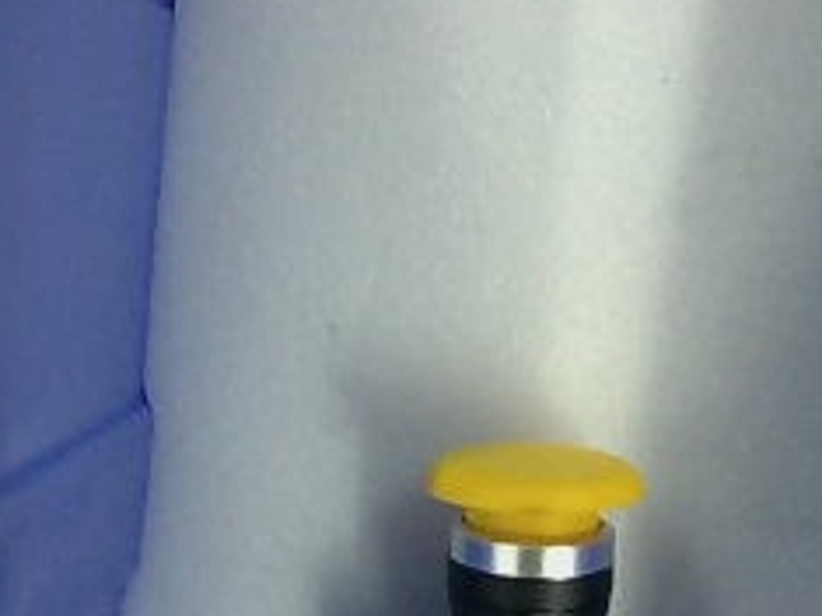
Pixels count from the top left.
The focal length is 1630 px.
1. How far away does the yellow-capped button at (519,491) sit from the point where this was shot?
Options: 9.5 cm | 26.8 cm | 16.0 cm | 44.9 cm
26.8 cm
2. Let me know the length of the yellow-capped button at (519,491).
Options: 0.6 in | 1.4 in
1.4 in
